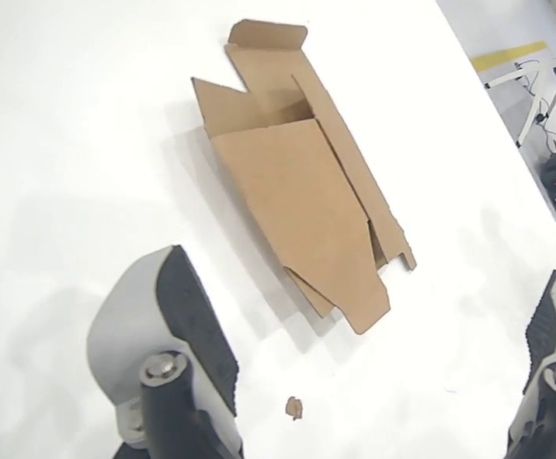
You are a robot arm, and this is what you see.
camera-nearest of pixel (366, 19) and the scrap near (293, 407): scrap near (293, 407)
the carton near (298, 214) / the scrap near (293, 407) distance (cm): 11
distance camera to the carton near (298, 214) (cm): 22
